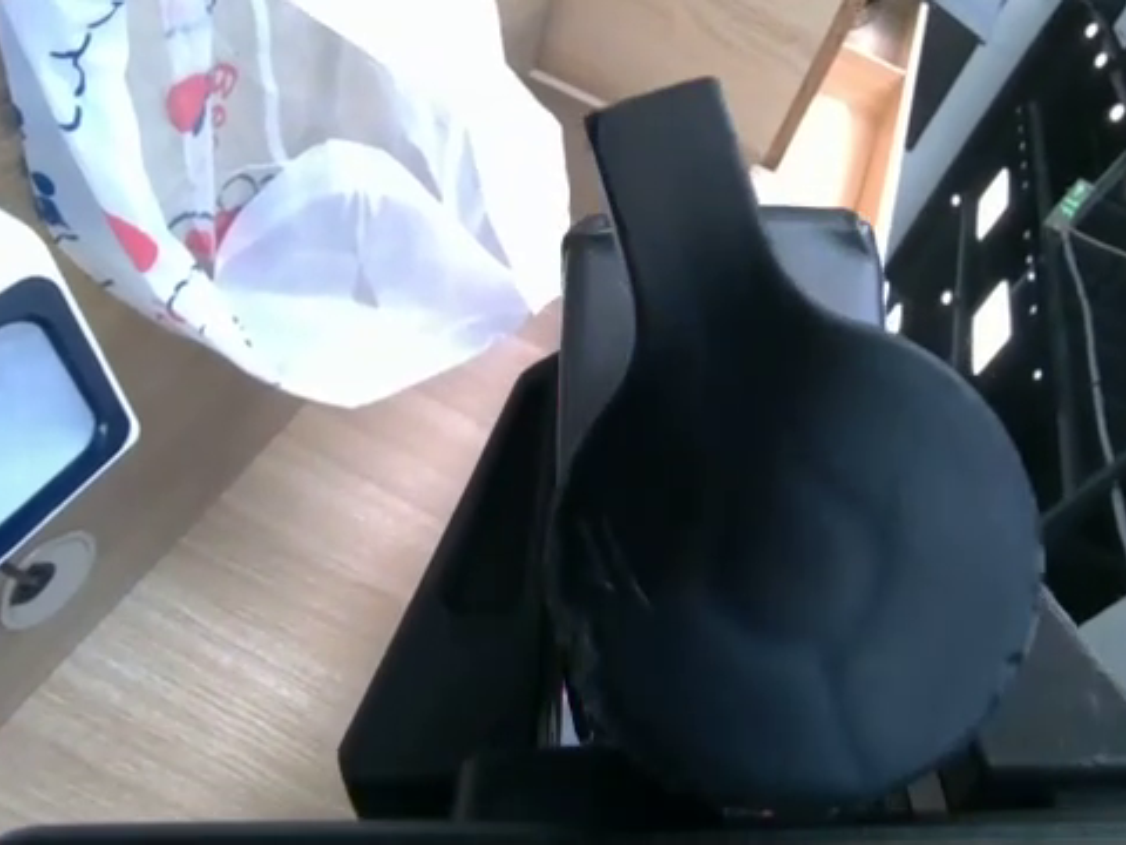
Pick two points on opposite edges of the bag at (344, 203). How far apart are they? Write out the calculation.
Actual size: about 23.6 cm
Edge pixels: (36, 203), (566, 203)
Apparent size = 566 - 36 = 530 px
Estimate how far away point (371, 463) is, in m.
0.600
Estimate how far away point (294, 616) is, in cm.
51.1
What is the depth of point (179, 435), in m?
0.469
